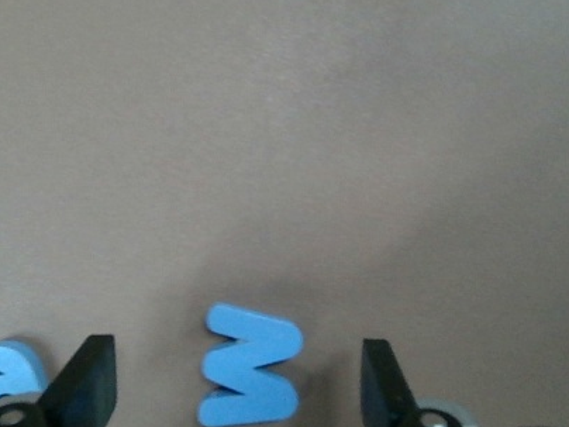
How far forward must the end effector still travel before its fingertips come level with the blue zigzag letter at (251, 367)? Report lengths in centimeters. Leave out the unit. 1.2
